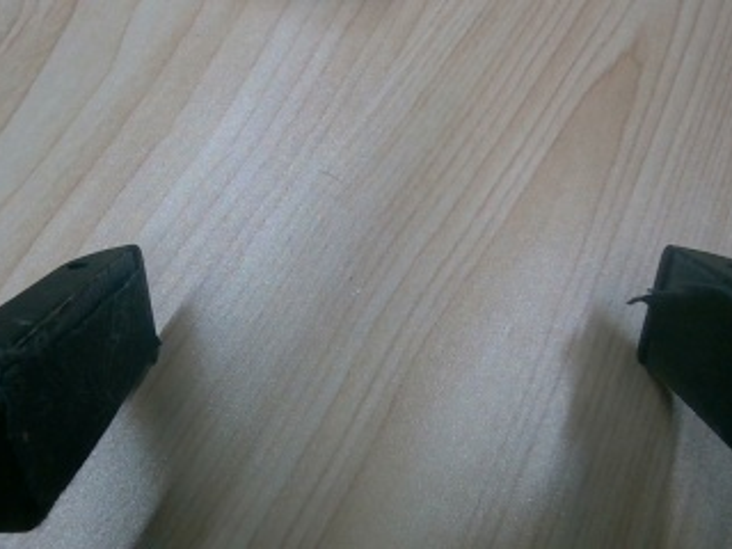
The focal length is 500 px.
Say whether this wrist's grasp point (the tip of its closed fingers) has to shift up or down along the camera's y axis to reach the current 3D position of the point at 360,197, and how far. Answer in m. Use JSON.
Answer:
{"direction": "up", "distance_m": 0.019}

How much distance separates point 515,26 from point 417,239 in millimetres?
68

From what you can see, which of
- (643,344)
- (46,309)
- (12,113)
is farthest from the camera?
(12,113)

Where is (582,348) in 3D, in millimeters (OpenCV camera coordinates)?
(42, 15, 97)

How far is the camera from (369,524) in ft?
0.279

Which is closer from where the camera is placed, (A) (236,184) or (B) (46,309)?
(B) (46,309)

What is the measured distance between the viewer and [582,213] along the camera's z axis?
10.9 centimetres

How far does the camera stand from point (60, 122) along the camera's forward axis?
11.6cm

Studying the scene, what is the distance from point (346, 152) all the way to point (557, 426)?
7.2cm

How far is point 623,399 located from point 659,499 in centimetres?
1.8

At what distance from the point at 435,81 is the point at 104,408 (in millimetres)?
101

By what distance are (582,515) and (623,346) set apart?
33 mm

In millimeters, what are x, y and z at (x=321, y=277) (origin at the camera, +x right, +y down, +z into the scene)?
(-9, 1, 102)

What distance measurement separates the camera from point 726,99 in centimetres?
12.1

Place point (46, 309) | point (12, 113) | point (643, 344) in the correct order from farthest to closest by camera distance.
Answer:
point (12, 113), point (643, 344), point (46, 309)

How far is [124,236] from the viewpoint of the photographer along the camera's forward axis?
10.5 centimetres

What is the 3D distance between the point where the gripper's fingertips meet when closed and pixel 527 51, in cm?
6.9

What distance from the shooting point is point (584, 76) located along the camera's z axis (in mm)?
123

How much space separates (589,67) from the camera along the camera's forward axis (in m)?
0.125

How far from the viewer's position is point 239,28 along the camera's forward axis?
0.420 feet

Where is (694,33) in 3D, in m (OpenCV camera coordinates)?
(0.086, -0.063, 0.130)

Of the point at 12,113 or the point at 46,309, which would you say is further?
the point at 12,113

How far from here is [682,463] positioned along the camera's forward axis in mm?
89

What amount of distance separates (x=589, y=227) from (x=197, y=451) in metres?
0.091

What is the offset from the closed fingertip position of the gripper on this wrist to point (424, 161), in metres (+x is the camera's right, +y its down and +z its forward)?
(0.004, -0.028, 0.002)

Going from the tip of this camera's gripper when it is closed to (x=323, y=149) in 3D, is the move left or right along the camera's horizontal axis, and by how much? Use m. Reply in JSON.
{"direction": "left", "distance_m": 0.019}

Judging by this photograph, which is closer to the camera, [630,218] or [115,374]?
[115,374]
